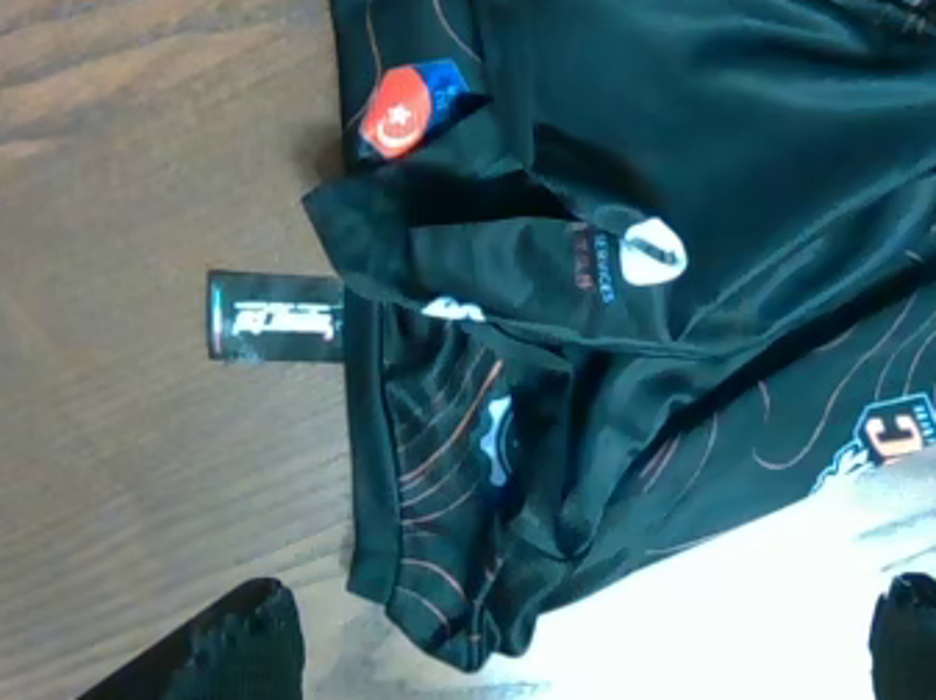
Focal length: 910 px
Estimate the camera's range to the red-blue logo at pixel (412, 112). 28.8 centimetres.
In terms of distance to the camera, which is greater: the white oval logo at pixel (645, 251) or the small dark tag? The small dark tag.
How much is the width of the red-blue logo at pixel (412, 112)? 2.6 centimetres.
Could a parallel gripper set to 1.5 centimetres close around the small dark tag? No.
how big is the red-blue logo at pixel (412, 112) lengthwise 3.9 centimetres.
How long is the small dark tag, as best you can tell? 4.6 centimetres.
